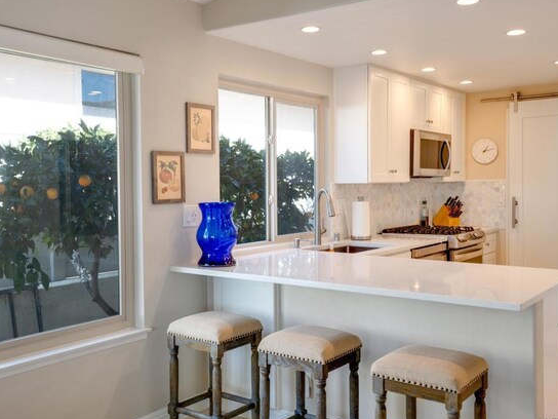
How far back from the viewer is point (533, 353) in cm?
247

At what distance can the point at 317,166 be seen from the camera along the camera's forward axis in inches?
184

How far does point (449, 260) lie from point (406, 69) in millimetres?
1577

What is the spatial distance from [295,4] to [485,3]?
0.96m

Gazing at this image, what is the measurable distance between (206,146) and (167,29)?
2.30 feet

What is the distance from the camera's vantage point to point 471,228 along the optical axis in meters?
5.50

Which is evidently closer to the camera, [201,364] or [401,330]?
[401,330]

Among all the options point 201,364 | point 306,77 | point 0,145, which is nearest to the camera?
point 0,145

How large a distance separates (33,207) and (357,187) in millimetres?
2952

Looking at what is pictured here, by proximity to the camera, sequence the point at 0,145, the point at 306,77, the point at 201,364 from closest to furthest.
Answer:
1. the point at 0,145
2. the point at 201,364
3. the point at 306,77

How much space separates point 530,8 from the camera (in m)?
3.11

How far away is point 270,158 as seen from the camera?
167 inches

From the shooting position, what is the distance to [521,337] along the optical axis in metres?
2.50

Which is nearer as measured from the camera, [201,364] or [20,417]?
[20,417]

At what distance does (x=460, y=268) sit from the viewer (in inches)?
119

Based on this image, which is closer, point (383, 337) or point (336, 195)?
point (383, 337)

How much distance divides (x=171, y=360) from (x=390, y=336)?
1.10m

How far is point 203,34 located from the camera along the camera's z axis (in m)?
3.51

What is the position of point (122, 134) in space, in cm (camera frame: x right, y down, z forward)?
(-83, -40, 312)

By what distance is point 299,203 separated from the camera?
14.9ft

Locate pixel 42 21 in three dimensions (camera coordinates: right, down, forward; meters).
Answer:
(-1.07, -0.86, 2.65)

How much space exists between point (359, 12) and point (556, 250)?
375 centimetres

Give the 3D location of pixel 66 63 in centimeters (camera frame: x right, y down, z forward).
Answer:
(-104, -71, 285)
